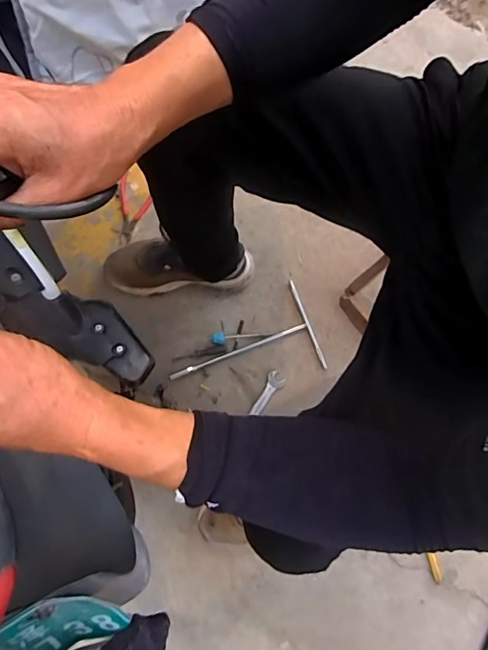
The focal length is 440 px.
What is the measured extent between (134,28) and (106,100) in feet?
1.454

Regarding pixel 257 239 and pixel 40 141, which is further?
pixel 257 239

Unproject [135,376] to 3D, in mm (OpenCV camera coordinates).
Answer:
(-141, 69, 580)

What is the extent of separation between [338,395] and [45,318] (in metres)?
0.385

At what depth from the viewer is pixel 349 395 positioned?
43.1 centimetres

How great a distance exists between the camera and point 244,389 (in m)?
0.850

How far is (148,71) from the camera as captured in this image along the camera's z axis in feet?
0.961

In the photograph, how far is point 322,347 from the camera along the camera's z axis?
0.862 metres

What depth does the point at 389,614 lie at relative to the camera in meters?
0.776

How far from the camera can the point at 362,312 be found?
87.2cm

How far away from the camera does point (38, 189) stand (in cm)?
27.8

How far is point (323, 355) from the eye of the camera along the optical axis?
853 millimetres

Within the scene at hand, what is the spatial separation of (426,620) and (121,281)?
0.842 meters

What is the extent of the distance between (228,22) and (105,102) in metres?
0.104

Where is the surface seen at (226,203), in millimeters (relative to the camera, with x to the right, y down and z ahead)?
(-21, -165, 605)

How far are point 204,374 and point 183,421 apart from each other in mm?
568

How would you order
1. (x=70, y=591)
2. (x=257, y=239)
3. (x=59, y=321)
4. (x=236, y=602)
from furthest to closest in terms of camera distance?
(x=257, y=239), (x=236, y=602), (x=59, y=321), (x=70, y=591)

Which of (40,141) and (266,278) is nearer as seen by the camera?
(40,141)

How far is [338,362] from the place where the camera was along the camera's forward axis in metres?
0.854

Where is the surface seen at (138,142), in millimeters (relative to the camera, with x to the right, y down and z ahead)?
(-68, -119, 295)

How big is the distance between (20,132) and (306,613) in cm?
85.0

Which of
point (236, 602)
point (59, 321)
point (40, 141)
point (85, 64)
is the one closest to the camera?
point (40, 141)

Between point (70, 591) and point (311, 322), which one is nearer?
point (70, 591)
